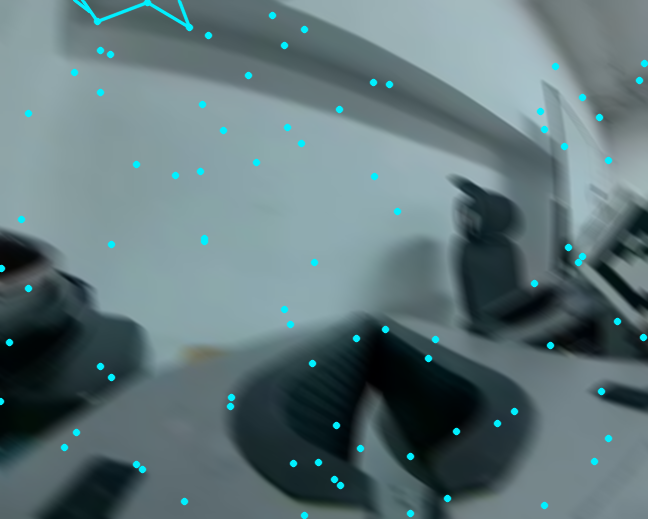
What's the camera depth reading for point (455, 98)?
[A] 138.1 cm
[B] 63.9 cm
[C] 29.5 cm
[B]
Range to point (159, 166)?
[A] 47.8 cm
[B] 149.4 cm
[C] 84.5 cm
[A]
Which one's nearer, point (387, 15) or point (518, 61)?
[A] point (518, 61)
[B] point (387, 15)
[B]
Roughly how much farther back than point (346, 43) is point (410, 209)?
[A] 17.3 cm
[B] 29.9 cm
[B]
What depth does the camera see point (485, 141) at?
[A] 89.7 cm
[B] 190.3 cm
[A]
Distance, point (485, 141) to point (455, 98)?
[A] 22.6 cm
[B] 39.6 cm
[B]
